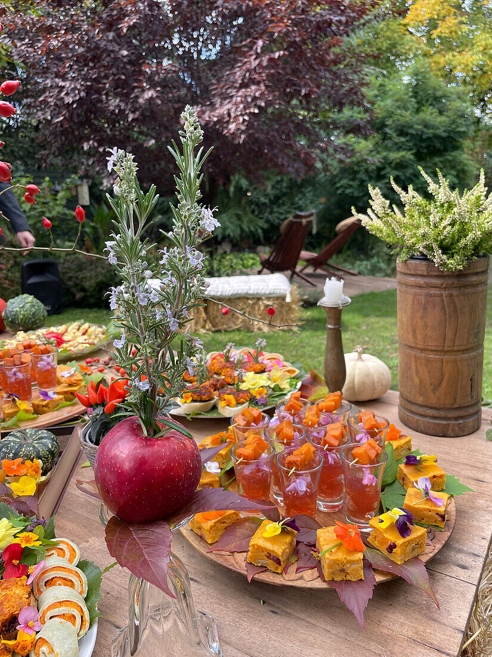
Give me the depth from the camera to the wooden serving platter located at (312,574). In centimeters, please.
70.7

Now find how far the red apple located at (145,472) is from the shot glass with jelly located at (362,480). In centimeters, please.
28.3

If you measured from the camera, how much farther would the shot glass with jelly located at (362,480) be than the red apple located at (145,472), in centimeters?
19.3

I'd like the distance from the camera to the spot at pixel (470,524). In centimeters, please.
82.2

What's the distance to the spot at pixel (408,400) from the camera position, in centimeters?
109.0

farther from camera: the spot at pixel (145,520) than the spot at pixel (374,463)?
no

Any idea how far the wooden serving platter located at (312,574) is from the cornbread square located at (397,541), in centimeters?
8.9

